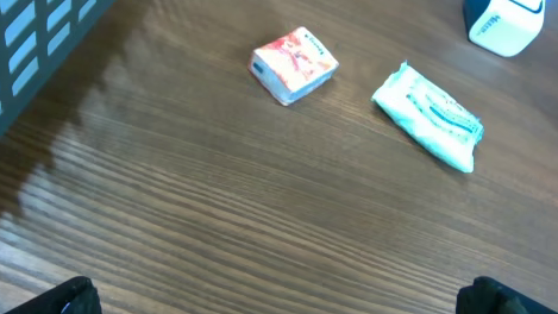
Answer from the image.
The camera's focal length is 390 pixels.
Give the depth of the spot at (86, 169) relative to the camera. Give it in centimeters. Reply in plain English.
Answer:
The depth is 26.9 cm.
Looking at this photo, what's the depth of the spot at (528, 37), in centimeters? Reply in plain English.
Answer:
51.7 cm, roughly.
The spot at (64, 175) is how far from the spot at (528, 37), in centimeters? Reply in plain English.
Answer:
About 57.6 cm, straight-line.
